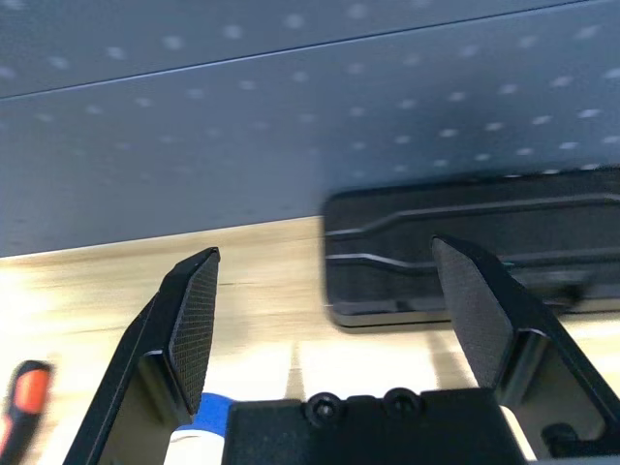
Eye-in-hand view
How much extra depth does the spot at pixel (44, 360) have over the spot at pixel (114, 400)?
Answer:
roughly 17.8 centimetres
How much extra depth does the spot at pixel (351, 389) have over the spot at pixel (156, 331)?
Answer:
roughly 14.9 centimetres
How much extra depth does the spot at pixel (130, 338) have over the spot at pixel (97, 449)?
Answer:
roughly 2.0 centimetres
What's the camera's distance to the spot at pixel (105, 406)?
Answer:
roughly 6.7 centimetres
